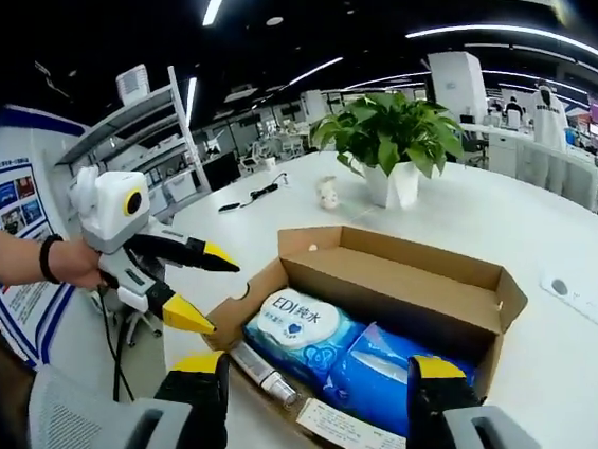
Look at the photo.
Could you estimate how far the point at [477, 132] is from the camera, in meters?
=> 2.87
Which one is farther, camera-wise: the point at [489, 235] or the white card near [354, 434]?
=> point at [489, 235]
Where along the depth axis is the point at [310, 113], counting from the camera, in meters?
=> 6.07
the point at [234, 364] or the point at [494, 361] nearer to camera
=> point at [494, 361]
